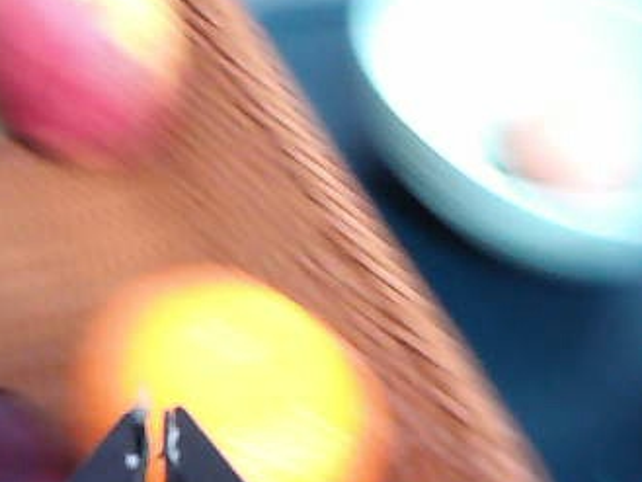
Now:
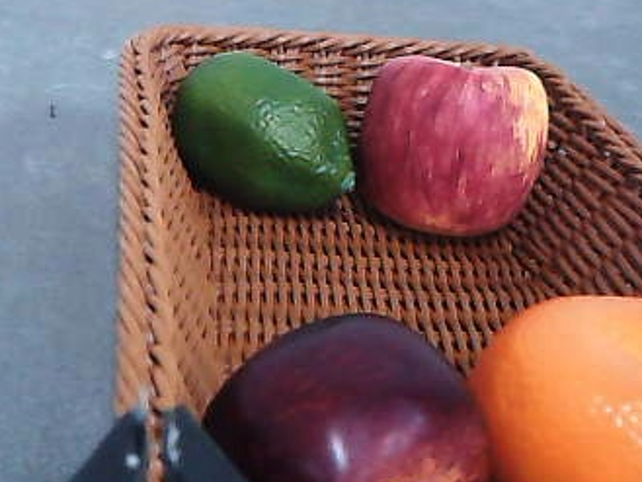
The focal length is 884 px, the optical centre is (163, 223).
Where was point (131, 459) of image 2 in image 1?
on the gripper
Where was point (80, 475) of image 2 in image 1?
on the gripper
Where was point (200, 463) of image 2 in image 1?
on the gripper
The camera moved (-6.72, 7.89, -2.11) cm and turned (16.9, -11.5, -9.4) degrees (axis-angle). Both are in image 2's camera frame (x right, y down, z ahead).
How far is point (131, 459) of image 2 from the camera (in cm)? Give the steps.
In image 1: it moves with the camera, so can't triangulate
Estimated depth ≈ 10.8 cm
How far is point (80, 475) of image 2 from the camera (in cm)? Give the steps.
In image 1: it moves with the camera, so can't triangulate
Estimated depth ≈ 10.4 cm
